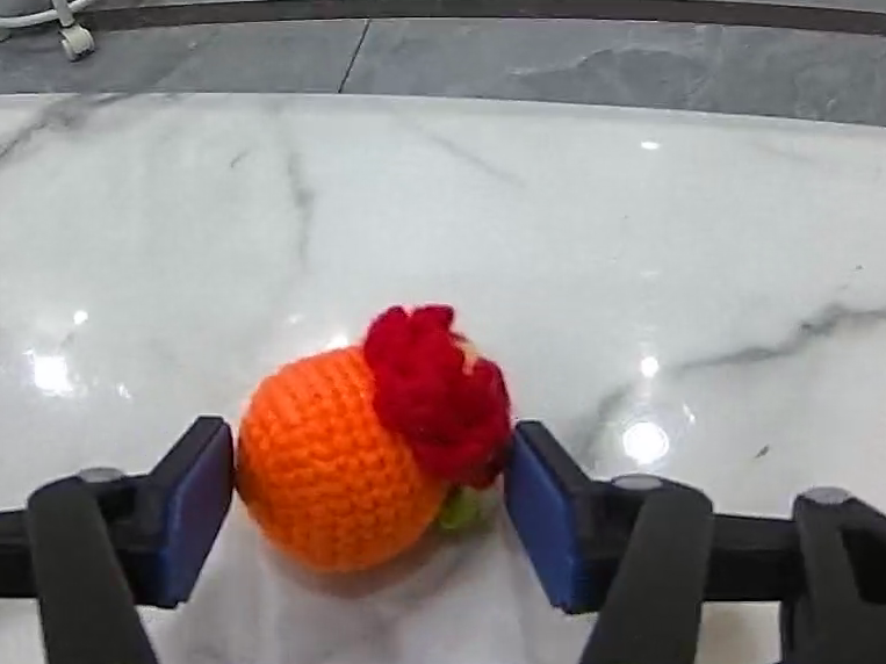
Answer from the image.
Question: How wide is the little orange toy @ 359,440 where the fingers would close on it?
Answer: 4 centimeters

